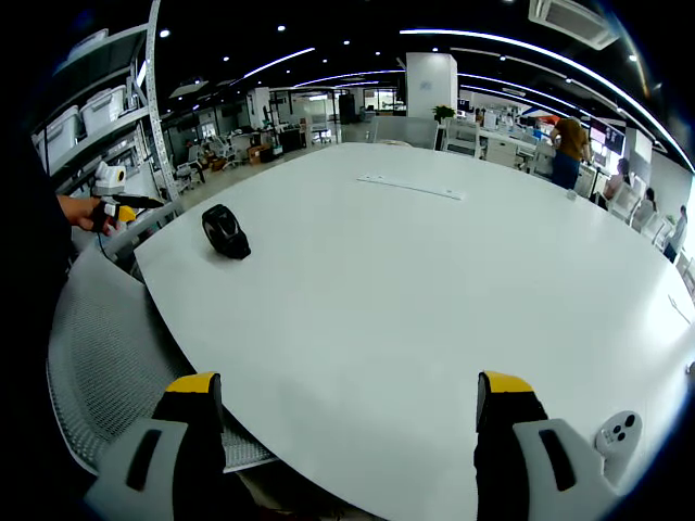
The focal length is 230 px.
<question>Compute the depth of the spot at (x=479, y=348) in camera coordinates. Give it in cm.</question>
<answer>21.1 centimetres</answer>
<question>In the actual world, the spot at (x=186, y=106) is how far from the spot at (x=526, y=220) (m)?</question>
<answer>6.951 metres</answer>
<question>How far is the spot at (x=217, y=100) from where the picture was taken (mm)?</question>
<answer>4113 millimetres</answer>
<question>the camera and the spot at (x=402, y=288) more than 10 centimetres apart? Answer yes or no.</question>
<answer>yes</answer>
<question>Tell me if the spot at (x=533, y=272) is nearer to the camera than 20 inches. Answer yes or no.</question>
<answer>yes</answer>
